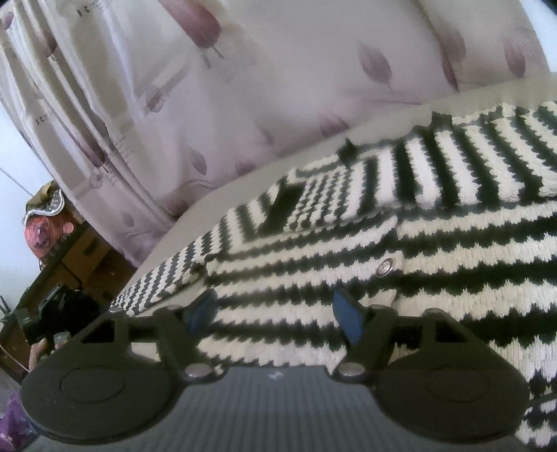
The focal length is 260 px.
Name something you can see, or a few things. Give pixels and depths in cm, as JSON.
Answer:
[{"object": "small metal button", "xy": [385, 267], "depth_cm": 16.9}]

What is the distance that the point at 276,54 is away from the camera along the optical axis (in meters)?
0.416

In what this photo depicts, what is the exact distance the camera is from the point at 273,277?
0.788 feet

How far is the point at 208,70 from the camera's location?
490 millimetres

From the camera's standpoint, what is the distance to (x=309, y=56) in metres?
0.410

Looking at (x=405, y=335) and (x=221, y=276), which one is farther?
(x=221, y=276)

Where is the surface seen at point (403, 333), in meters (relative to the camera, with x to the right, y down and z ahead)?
(0.041, 0.033, 0.077)

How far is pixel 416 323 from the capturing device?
3.05 inches

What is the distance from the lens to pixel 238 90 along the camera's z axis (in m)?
0.487

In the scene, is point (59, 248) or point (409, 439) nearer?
point (409, 439)

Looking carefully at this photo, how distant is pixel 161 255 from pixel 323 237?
1.396 ft

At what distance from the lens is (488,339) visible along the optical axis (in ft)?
0.298

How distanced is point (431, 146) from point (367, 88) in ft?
0.855

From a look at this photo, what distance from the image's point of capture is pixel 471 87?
1.056 feet

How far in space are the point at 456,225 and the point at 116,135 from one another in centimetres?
80.2

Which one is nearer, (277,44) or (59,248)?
(277,44)

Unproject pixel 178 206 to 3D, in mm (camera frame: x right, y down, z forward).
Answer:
(-333, -100, 783)

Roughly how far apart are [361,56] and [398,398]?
20.41 inches
